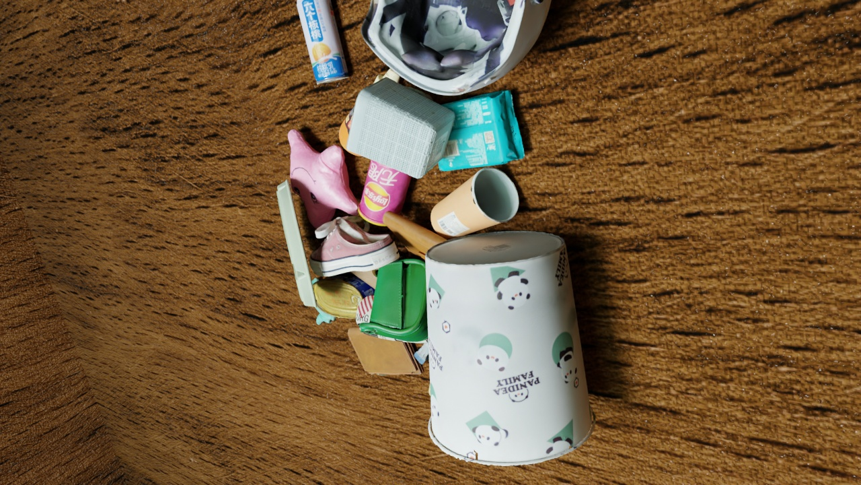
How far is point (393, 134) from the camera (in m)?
0.774
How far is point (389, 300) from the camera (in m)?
0.953
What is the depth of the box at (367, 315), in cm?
103.8
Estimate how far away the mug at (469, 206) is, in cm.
87.6
